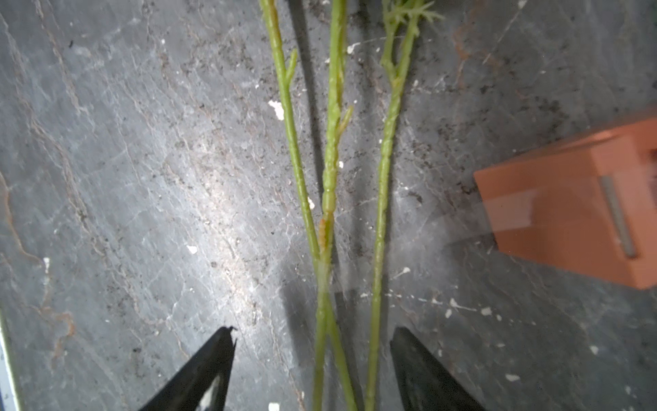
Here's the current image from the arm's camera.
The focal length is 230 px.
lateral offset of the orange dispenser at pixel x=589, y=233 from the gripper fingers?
Right 3.4 inches
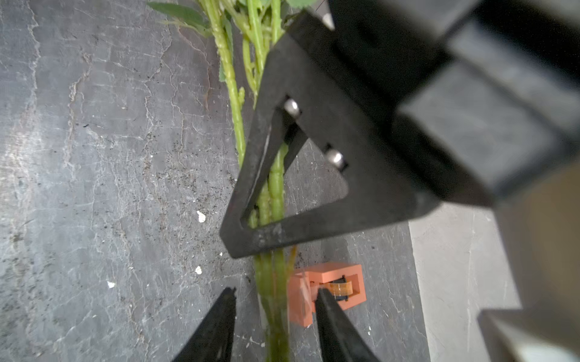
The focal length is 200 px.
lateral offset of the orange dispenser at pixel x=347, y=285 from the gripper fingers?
Right 3.1 inches
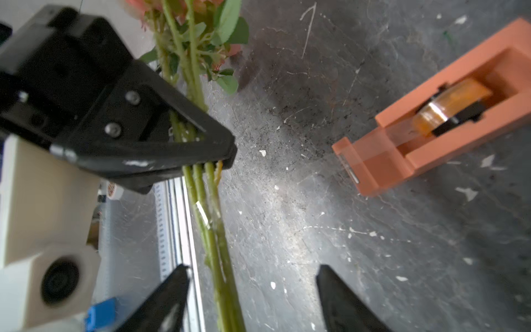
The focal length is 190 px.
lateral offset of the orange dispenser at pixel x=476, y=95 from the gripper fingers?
Right 4.7 inches
